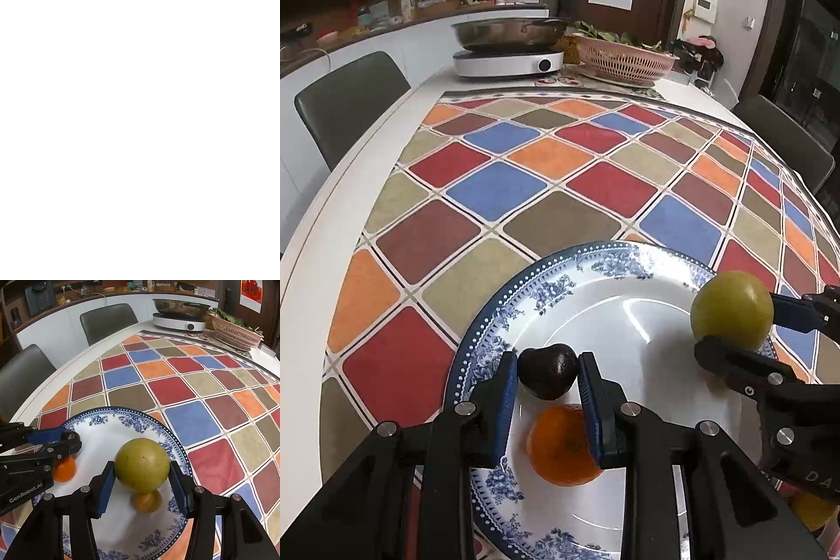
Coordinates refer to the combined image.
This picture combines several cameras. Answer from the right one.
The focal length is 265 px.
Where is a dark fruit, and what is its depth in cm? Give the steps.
Position in the image: (549, 377)
Opposite edges: (545, 346), (552, 400)
Size in the image = √((552 − 545)² + (400 − 346)²) = 54 px
Real size ≈ 2.5 cm
Depth = focal length × real size / size in the image = 265 × 2.5 / 54 = 12.3 cm
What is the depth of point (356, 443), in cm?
11.1
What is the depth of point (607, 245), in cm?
17.4
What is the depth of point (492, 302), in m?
0.148
